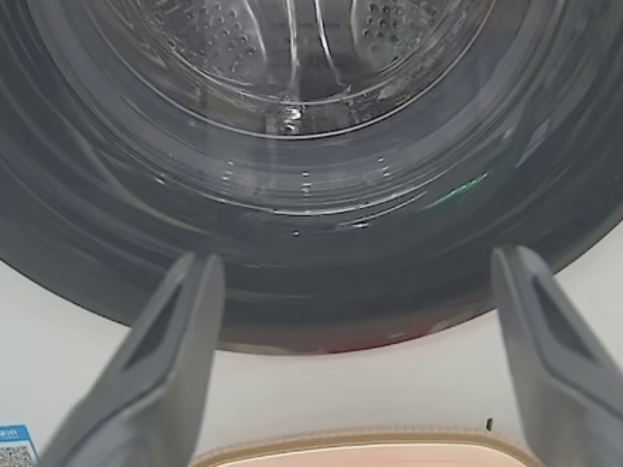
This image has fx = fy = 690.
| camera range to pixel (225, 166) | 43 centimeters |
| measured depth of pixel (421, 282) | 42 centimeters |
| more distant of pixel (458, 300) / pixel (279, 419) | pixel (279, 419) |
